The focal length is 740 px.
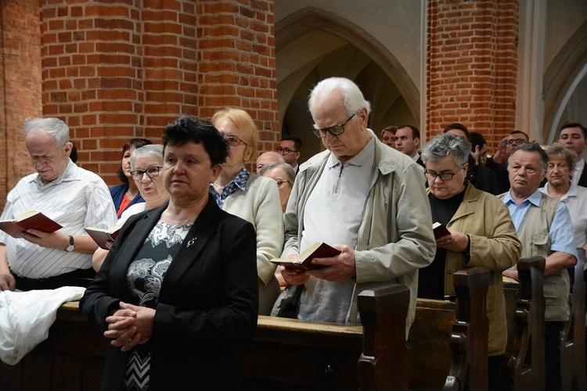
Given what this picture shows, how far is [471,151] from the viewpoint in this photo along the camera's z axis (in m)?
7.94

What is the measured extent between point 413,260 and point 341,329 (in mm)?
421

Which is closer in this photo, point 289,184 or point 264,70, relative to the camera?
point 289,184

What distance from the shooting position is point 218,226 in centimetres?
263

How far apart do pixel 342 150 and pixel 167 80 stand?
128 inches

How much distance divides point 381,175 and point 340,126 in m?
0.28

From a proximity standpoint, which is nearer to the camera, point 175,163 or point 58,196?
point 175,163

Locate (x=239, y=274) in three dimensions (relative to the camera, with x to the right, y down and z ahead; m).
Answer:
(-0.19, 0.27, 2.55)

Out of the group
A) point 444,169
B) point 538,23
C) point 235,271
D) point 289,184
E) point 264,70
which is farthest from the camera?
point 538,23

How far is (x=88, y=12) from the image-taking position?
5.84 m

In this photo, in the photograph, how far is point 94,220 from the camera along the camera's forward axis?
4.21 metres

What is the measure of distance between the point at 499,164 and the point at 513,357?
4.72 metres

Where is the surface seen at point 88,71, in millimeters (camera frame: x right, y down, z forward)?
(-1623, -980, 5859)

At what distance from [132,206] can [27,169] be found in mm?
6764

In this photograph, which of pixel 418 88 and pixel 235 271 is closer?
pixel 235 271

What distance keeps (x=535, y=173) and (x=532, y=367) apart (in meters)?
1.26

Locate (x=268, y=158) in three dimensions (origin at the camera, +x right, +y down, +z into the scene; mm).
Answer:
(-205, -299, 5965)

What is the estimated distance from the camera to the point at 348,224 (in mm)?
3176

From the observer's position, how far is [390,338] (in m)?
2.78

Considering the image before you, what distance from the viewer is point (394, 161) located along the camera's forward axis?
3.16m

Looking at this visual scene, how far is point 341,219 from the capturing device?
10.5ft

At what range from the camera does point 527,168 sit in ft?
15.7

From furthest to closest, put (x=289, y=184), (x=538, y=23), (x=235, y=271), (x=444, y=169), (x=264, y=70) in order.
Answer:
(x=538, y=23)
(x=264, y=70)
(x=289, y=184)
(x=444, y=169)
(x=235, y=271)
